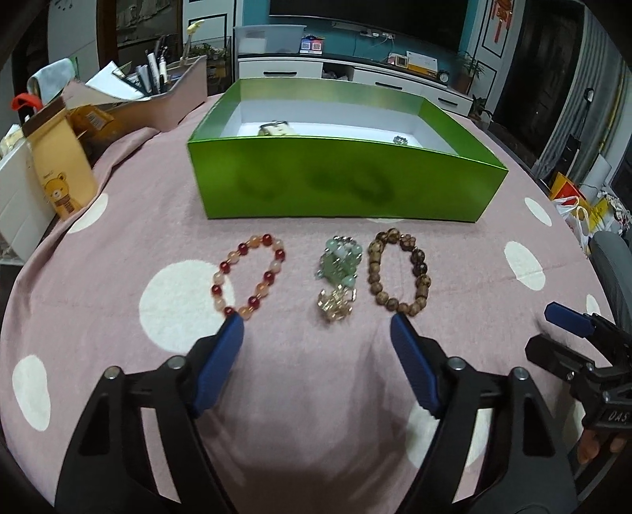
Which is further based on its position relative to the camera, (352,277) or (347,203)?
(347,203)

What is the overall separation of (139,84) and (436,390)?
45.4cm

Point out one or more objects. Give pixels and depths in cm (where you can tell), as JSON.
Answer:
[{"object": "brown wooden bead bracelet", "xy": [397, 275]}, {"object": "pink tablecloth", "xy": [119, 245], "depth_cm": 16.3}, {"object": "open green box", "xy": [340, 177], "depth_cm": 17.1}]

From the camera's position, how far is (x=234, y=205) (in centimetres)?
18.2

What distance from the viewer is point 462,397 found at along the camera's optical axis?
53mm

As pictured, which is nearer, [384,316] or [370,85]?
[384,316]

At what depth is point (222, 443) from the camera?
3.66 inches

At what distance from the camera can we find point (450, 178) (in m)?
0.177

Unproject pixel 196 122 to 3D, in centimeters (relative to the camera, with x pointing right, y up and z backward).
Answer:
(-19.1, 20.6, -31.7)

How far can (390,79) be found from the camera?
1.472m

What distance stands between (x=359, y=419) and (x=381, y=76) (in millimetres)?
2015

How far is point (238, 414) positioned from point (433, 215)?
225mm

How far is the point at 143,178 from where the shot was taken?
22.2cm

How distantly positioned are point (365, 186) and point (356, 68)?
1.805 metres

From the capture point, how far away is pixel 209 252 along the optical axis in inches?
6.72

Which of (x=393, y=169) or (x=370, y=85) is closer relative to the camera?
(x=393, y=169)

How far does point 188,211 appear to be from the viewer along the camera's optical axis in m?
0.195

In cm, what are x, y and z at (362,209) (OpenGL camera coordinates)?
(4.0, 3.4, -20.0)
